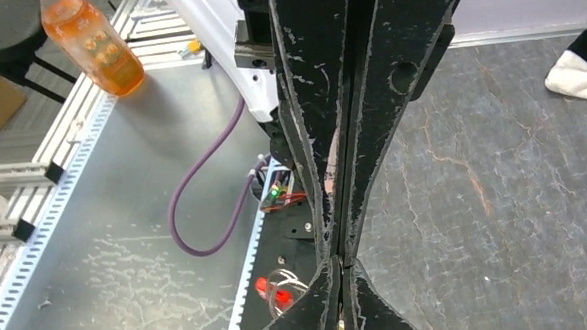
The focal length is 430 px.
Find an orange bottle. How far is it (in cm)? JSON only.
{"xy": [76, 26], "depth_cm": 65.9}
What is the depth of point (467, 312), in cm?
45.5
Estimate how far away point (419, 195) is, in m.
0.538
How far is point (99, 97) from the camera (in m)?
0.793
